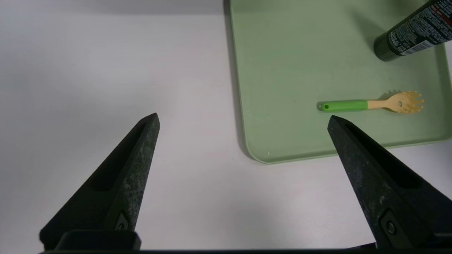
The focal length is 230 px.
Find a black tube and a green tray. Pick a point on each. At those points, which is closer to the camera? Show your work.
Black tube: pixel (422, 31), depth ≈ 31.3 cm
Green tray: pixel (308, 62), depth ≈ 35.4 cm
Depths: 31.3 < 35.4
Closer: black tube
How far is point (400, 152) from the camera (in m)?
0.374
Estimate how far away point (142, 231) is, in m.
0.285
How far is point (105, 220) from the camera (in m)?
0.063
